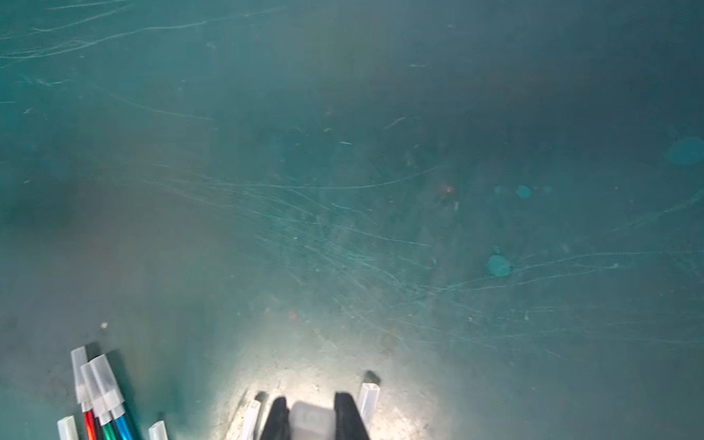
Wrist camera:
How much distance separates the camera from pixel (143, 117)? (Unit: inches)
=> 10.8 in from the camera.
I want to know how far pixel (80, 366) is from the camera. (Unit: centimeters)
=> That's 26.7 cm.
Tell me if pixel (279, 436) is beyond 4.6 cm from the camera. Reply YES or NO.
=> YES
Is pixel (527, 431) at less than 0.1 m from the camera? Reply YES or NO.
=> NO
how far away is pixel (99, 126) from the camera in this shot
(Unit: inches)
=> Approximately 11.0 in.
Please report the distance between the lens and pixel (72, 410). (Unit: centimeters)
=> Somewhere near 27.3 cm.
